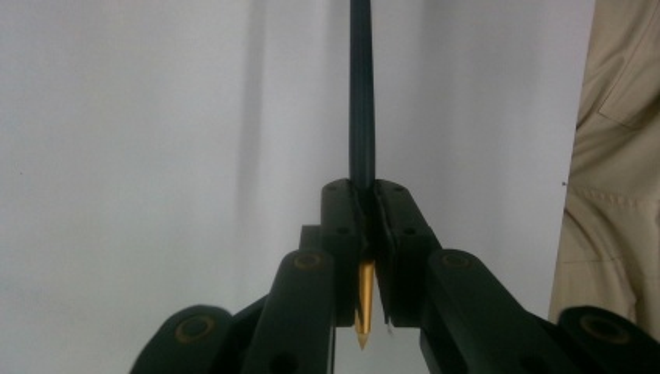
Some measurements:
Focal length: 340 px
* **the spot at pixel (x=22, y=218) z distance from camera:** 15.2 centimeters.
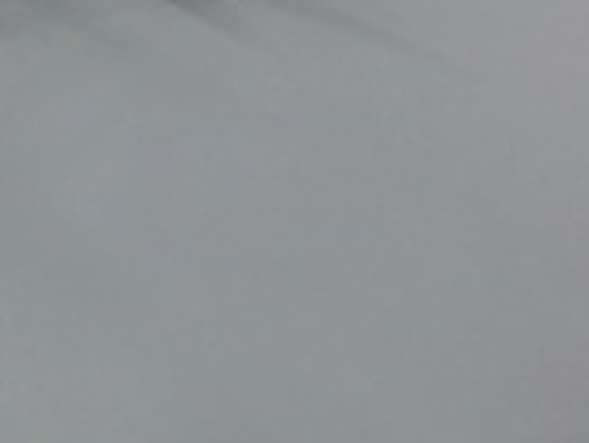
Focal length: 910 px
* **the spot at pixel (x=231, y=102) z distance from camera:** 32.3 centimeters.
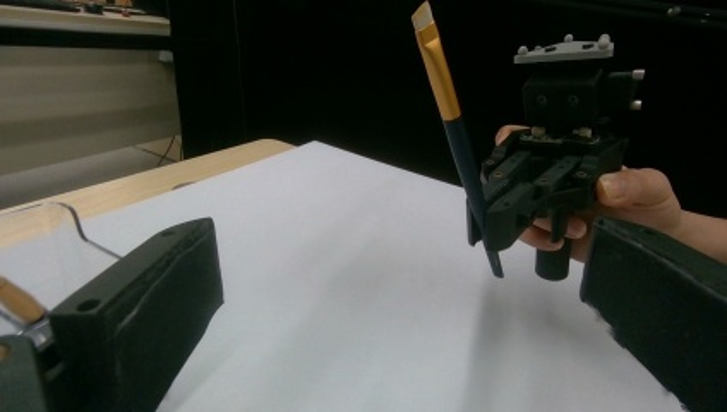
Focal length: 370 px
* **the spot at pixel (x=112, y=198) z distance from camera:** 41.9 centimeters.
